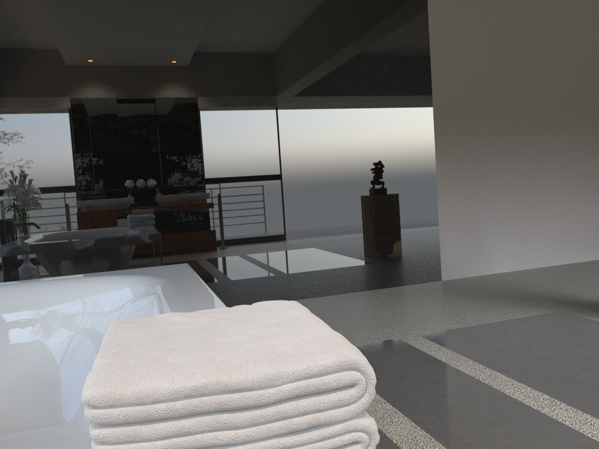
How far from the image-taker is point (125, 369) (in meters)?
0.54

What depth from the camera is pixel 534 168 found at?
4.44 meters

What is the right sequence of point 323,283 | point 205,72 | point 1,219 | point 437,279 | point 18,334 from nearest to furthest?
point 18,334 → point 1,219 → point 205,72 → point 323,283 → point 437,279

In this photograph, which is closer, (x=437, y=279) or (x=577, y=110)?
(x=437, y=279)

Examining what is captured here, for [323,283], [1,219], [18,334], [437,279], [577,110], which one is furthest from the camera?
[577,110]

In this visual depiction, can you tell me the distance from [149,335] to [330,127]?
3.31 meters

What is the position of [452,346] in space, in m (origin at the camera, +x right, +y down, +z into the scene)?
(0.74, 0.62, 2.52)

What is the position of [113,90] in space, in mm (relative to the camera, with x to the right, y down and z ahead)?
(-1213, -840, 3378)

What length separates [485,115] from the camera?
168 inches

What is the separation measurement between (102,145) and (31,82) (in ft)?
1.82

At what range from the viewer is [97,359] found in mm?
588

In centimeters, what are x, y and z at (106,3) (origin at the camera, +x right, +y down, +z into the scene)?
(-124, -140, 335)

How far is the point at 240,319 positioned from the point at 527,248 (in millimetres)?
4231

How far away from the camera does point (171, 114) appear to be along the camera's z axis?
11.5 feet

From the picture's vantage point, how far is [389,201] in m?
4.02

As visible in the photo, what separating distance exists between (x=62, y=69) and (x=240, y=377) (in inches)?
130

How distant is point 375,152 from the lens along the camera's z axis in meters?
3.97

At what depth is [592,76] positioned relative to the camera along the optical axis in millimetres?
4603

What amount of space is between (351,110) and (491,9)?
1527 mm

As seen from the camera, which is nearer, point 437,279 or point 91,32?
point 91,32

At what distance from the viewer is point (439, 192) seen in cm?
416

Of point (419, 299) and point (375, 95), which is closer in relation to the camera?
point (419, 299)

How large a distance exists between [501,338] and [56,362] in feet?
6.68
